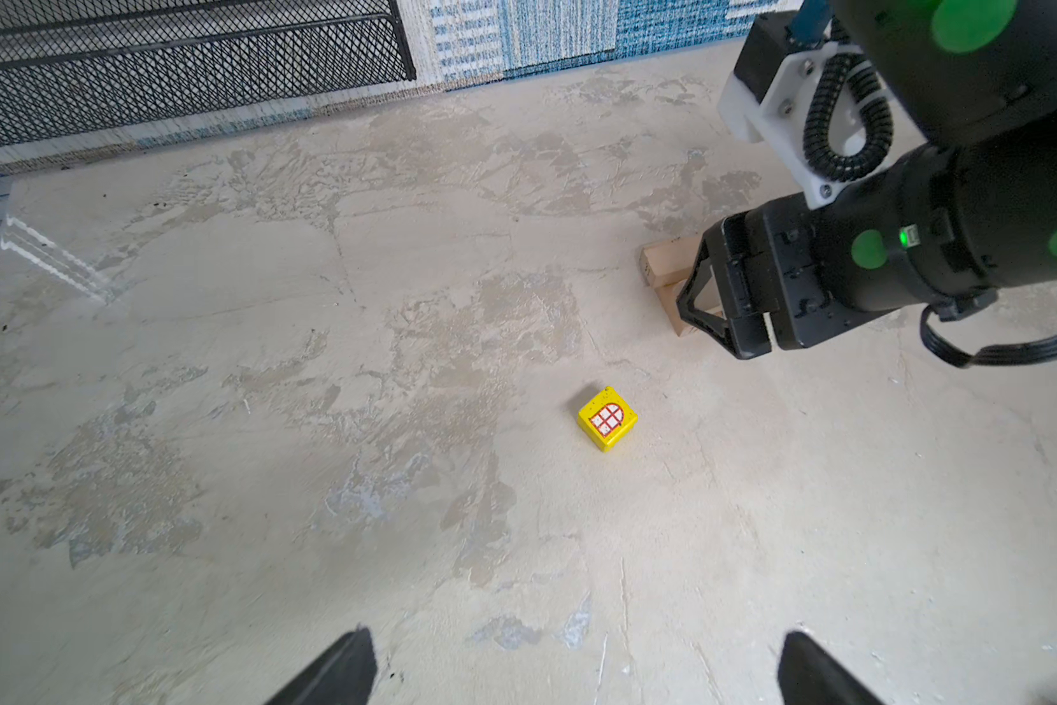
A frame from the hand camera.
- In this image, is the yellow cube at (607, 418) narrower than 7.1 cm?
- Yes
